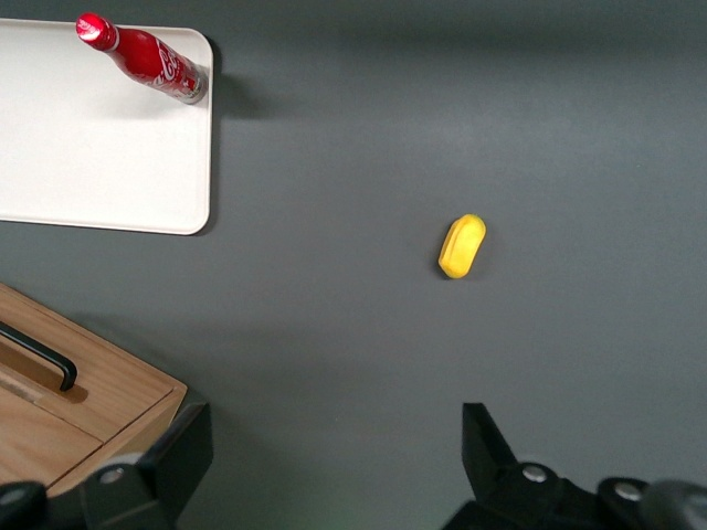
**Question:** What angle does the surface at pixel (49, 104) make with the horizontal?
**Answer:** Approximately 0°

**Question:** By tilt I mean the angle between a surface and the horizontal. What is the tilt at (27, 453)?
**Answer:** Approximately 69°

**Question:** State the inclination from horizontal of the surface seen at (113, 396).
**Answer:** Approximately 89°

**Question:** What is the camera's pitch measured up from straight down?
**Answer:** Approximately 9°

